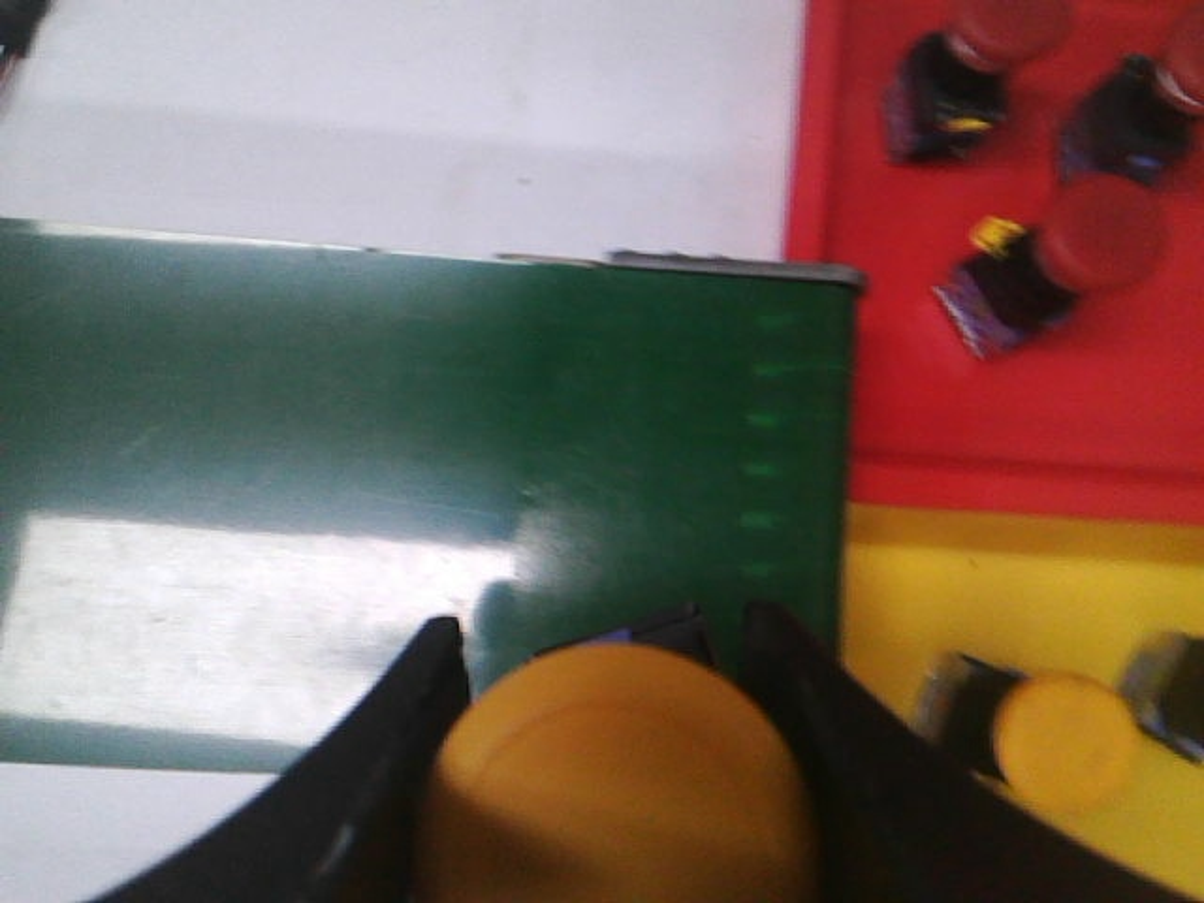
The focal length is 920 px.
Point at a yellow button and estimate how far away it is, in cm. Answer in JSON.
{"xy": [612, 776], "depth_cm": 8.2}
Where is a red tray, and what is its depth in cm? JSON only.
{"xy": [1084, 422], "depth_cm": 34.2}
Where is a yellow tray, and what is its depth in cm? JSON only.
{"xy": [1067, 593], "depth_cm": 33.1}
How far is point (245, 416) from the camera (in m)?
0.260
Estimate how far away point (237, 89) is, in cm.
35.5
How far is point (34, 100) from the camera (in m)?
0.350
